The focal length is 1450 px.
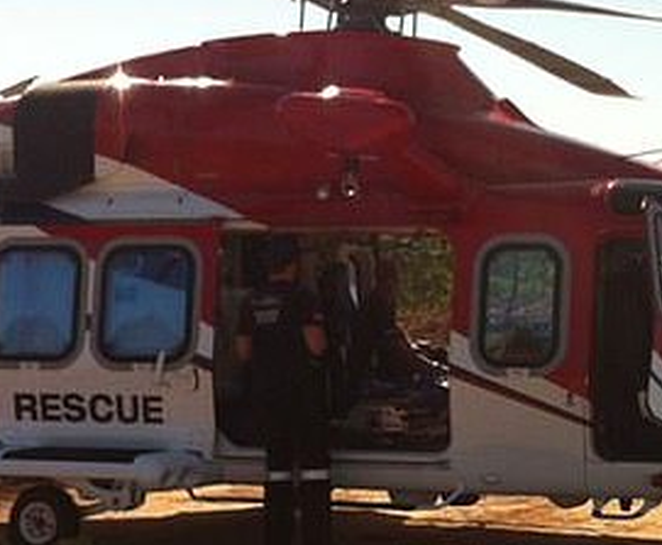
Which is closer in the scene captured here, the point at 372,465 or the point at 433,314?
the point at 372,465

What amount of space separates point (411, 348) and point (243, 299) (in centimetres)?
174

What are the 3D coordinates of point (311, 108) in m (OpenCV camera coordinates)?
(-0.13, -1.08, 9.56)

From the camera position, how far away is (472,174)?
33.3ft

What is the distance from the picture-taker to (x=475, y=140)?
1018 cm

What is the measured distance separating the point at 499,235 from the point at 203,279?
7.06 feet

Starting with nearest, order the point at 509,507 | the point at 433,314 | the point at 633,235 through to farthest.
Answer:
the point at 633,235 → the point at 509,507 → the point at 433,314

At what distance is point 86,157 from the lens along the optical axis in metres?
10.7

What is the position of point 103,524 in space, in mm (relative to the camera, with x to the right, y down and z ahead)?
(-1851, 2055, 11967)

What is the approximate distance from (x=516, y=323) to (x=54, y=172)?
11.7 ft

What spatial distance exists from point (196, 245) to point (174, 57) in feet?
4.87

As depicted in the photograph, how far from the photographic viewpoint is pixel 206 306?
1042cm

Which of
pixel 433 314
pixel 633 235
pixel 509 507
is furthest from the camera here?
pixel 433 314

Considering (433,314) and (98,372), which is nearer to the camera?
(98,372)

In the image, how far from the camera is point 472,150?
10.2 m

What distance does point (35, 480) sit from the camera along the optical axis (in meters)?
10.6

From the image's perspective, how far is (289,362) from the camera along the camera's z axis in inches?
385

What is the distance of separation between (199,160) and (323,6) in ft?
4.66

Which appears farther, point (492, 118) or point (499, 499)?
point (499, 499)

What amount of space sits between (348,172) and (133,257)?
1823 mm

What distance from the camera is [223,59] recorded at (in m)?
10.7

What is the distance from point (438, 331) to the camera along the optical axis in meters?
21.5

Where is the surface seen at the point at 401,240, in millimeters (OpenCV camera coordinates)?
(576, -258, 11742)
